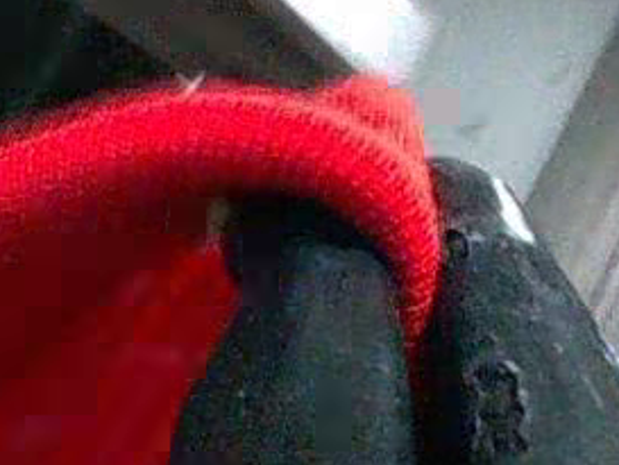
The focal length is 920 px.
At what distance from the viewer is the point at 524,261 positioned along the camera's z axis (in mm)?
72

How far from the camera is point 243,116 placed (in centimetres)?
7.4

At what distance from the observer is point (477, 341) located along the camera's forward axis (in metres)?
0.07

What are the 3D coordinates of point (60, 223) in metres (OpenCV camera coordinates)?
(-0.021, -0.001, 0.078)

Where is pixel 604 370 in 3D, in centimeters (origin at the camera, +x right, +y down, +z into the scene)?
(2.0, 0.9, 6.5)

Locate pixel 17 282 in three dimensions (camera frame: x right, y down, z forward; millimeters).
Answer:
(-26, 4, 82)

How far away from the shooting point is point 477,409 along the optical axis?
0.06 m

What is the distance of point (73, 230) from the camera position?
78 millimetres

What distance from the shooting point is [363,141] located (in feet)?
0.24

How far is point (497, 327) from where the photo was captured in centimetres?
6.6

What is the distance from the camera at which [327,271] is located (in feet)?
0.22

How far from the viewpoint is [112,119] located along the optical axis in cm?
7.8
